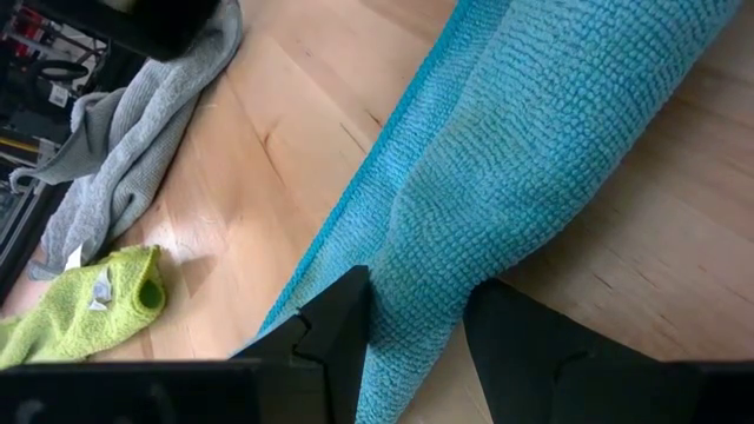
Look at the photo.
<question>Give the sideways, vertical and forward/back distances from the fingertips to the light blue microfiber towel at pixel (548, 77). I need it in mm. Roughly is fine.</question>
<answer>28 mm to the right, 56 mm up and 4 mm back.</answer>
